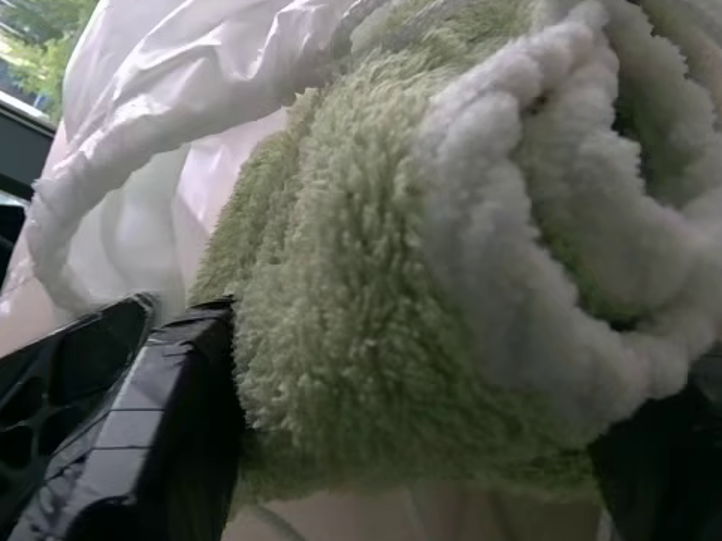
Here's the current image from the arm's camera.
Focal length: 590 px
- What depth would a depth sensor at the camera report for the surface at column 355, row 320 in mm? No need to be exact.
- 63 mm
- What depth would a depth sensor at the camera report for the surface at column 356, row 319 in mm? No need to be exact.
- 63 mm
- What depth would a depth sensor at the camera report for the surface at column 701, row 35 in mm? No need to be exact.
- 74 mm
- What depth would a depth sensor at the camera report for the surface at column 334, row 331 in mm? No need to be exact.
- 64 mm
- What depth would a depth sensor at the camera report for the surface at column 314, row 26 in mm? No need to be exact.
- 106 mm
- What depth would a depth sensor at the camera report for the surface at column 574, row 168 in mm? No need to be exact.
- 57 mm
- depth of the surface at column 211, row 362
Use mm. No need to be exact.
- 73 mm
